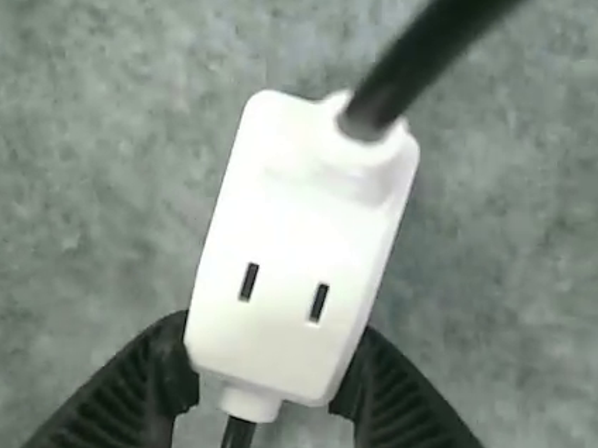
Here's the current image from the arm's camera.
distance from camera to the spot at [121, 103]? 13.4cm
Say the depth of the spot at [547, 88]. 13.0cm
quick q: the spot at [43, 230] farther from cam than the spot at [121, 385]? yes
I'd like the distance from the camera to the spot at [177, 306]. 14.2cm
Find the distance between the spot at [193, 355] and the camera. 11.5cm
I'd like the distance from the camera to the spot at [552, 126]. 13.1cm
Distance between the spot at [43, 230] and the spot at [121, 103] please 3.3cm
